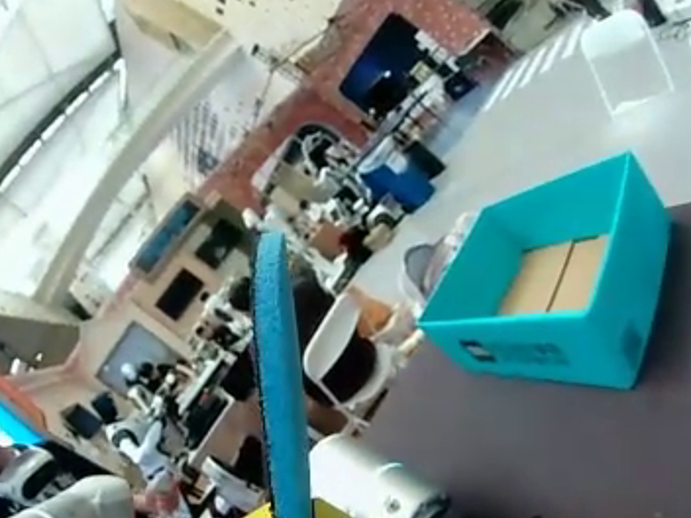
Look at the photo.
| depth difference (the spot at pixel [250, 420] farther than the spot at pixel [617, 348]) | 1.92 metres |
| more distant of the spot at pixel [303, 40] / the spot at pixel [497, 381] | The spot at pixel [303, 40] |
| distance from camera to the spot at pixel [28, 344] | 5.55 metres |
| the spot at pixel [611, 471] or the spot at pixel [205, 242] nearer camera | The spot at pixel [611, 471] |
